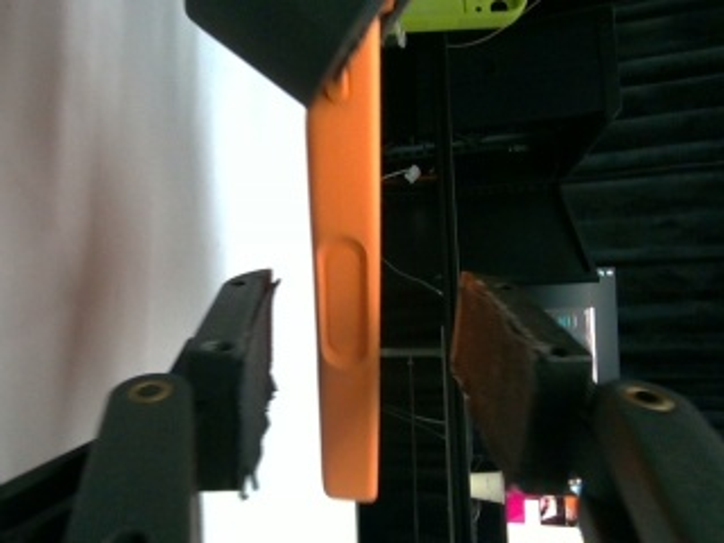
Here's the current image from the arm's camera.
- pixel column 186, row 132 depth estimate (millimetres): 203
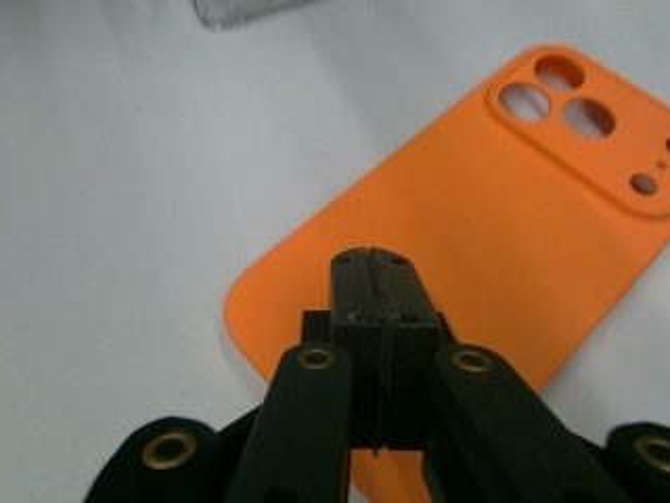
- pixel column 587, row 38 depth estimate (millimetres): 181
